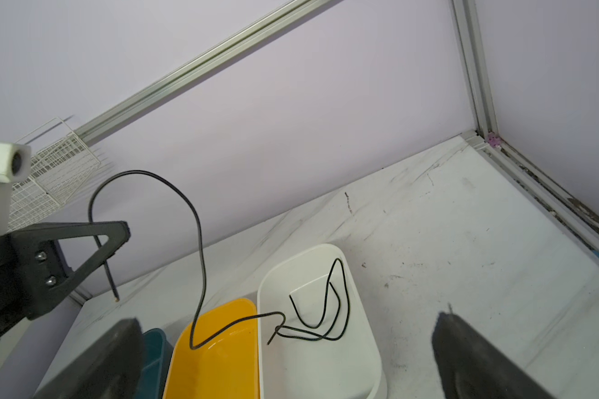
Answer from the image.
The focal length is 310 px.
measured depth of the white tub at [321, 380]	0.43 m
the white tub up/down offset (gripper frame)	down 0.37 m
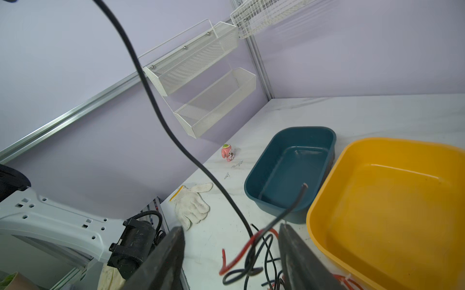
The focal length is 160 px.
measured depth of the teal bin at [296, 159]	0.46 m
